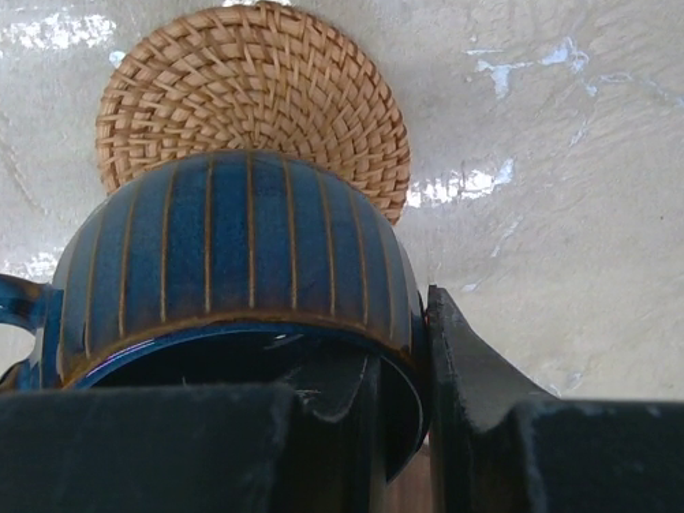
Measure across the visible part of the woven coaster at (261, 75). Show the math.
True span ~ 9.7 cm
Edges: (107, 88), (402, 119)
Span in pixels = sqrt((402 - 107)**2 + (119 - 88)**2) = 297 px
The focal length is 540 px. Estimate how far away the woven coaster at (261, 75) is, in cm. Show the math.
Distance from the camera = focal length * true span / span in pixels = 540 * 9.7 / 297 = 17.6 cm
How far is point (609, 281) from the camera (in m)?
0.242
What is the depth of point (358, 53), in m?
0.179
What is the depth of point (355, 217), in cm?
10.8
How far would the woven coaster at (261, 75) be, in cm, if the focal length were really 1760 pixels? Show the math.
Distance from the camera = focal length * true span / span in pixels = 1760 * 9.7 / 297 = 57.5 cm
